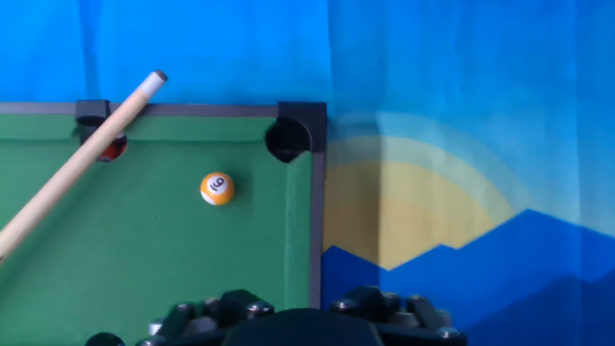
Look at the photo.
I'm trying to tell which is farther from the camera, point (456, 267) or point (34, 239).
point (456, 267)
Say the depth of point (284, 289). Answer in cm.
37.0 centimetres
Estimate the distance from the camera to point (382, 102). Answer in cm.
42.2 centimetres
Work out how far point (200, 235) is from the camera's viewpoint. Answer in cm.
36.8 centimetres
I'd like to know the distance between point (284, 289) and point (456, 267). Answer in cm.
17.5 centimetres
camera to point (440, 52) distance pls
Answer in cm.
42.2 centimetres
dist point (440, 52) to point (382, 102) (cm)?
7.1 centimetres
